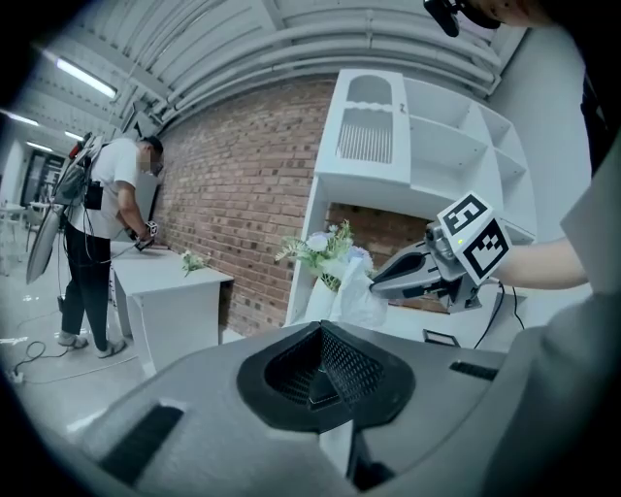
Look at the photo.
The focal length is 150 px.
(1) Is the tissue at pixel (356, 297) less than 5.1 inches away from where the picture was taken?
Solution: no
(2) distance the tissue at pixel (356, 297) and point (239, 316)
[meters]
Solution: 0.917 meters
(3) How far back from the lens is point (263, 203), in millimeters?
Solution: 824 millimeters
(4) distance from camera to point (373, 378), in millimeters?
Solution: 53 millimeters
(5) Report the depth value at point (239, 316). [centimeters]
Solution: 83.5 centimeters
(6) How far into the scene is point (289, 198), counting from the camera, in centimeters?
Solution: 78.6 centimeters
